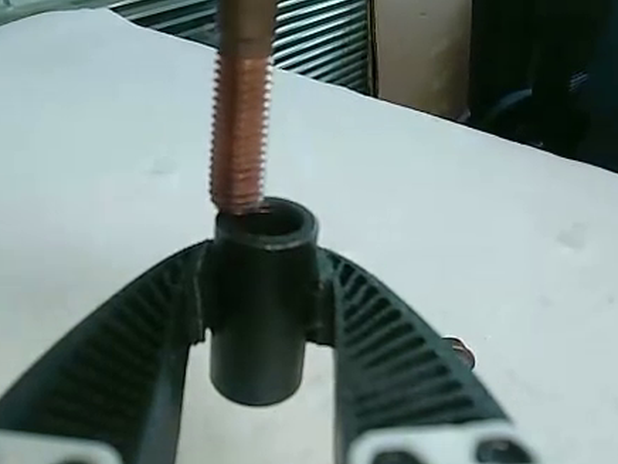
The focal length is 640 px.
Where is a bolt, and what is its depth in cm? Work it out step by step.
Location: (240, 100)
Endpoints: (218, 51), (270, 55)
Size in pixels = √((270 - 218)² + (55 - 51)²) = 52 px
Physical size ≈ 1.0 cm
Distance = focal length × physical size / size in pixels = 640 × 1.0 / 52 = 12.3 cm
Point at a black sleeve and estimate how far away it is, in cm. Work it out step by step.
Location: (260, 305)
Endpoints: (257, 208), (278, 402)
Size in pixels = √((278 - 257)² + (402 - 208)²) = 195 px
Physical size ≈ 4.2 cm
Distance = focal length × physical size / size in pixels = 640 × 4.2 / 195 = 13.8 cm
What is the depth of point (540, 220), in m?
0.40
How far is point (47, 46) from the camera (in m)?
0.65
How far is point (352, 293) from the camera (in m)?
0.12
